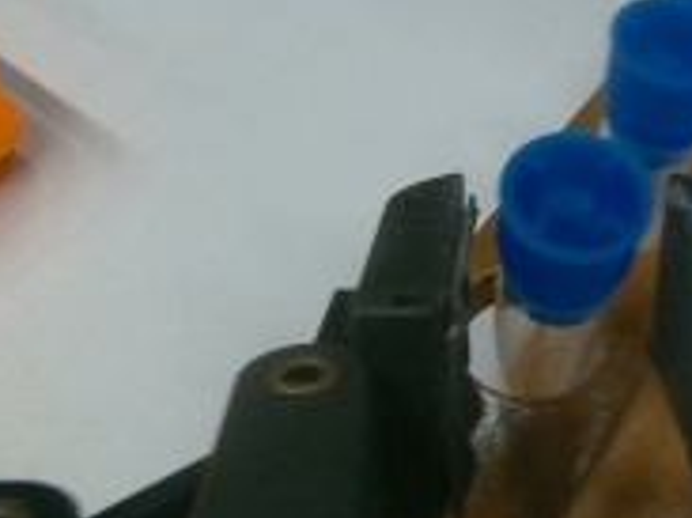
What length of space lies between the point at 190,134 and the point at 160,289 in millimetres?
64

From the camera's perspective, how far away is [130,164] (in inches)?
10.99

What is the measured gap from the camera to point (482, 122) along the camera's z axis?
26.9 centimetres

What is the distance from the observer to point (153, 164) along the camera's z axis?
27.8cm

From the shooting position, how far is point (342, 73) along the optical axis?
29.4 cm

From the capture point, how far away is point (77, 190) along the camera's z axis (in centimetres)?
27.5

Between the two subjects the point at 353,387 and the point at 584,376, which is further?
the point at 584,376

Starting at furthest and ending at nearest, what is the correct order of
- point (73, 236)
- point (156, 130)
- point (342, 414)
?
point (156, 130)
point (73, 236)
point (342, 414)

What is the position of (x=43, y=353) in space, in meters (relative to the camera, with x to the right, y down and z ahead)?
(-0.079, 0.025, 0.237)

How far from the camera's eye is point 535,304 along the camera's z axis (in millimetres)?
79

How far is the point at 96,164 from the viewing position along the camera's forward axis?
281 millimetres

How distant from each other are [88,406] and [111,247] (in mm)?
53

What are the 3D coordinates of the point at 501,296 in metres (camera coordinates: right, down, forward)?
(0.016, 0.004, 0.084)

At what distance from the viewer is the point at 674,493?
6.70 inches

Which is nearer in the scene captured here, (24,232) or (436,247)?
(436,247)

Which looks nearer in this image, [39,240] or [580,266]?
[580,266]

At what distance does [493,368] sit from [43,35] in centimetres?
28.7

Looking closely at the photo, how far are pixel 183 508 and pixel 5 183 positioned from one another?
23.3 cm

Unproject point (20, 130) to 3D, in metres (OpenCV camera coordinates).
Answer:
(-0.099, -0.041, 0.273)

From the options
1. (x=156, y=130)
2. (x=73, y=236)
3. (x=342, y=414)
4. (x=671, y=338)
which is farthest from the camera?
(x=156, y=130)

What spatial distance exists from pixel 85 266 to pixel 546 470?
7.53 inches

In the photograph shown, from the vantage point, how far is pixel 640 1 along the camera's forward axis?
0.267ft
